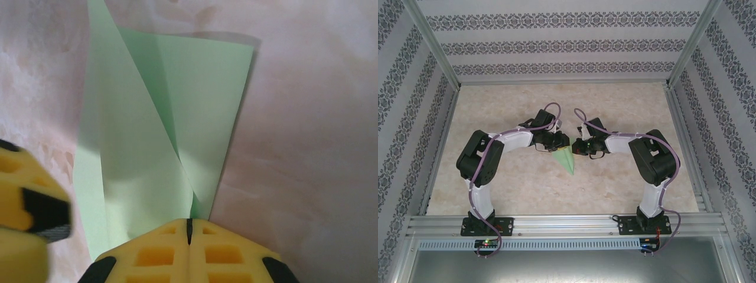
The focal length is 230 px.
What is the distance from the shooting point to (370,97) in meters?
0.058

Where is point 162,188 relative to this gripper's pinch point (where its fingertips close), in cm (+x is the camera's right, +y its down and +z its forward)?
(-1.2, -1.5, 1.0)

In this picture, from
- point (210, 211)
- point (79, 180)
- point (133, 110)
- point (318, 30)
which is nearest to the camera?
point (318, 30)

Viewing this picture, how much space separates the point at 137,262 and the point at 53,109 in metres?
0.137

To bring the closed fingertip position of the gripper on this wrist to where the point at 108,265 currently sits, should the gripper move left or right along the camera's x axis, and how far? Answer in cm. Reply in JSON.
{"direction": "left", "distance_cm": 2.2}

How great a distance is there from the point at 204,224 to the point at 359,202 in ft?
0.158

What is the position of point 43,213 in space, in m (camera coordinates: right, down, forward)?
(-0.048, 0.023, 0.077)

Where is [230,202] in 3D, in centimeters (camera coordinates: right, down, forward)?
(1.5, 2.1, 8.4)

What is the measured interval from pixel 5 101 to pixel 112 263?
0.752ft

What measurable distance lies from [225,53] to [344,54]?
0.036 meters

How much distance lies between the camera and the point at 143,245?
71mm

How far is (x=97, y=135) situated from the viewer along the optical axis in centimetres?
13.1

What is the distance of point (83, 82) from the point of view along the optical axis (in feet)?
0.443

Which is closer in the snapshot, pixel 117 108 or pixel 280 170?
pixel 280 170

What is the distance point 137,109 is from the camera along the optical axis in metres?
0.109

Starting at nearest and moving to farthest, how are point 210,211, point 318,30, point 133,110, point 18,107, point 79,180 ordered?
point 318,30 < point 210,211 < point 133,110 < point 79,180 < point 18,107

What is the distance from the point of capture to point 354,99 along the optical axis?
0.198ft

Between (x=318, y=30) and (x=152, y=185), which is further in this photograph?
(x=152, y=185)

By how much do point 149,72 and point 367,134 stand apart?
0.271ft

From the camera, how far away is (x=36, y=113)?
17.8 centimetres

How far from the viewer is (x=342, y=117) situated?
62 millimetres

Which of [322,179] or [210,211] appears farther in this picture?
[210,211]

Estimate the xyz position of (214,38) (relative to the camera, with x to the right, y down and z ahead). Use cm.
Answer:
(0.9, -3.8, 8.3)

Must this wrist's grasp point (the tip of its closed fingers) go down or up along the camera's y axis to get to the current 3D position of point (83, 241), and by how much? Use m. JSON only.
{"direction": "down", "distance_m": 0.028}

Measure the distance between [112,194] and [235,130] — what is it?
80 millimetres

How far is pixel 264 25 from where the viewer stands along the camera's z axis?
2.84 inches

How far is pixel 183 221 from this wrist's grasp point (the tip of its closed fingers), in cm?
0.9
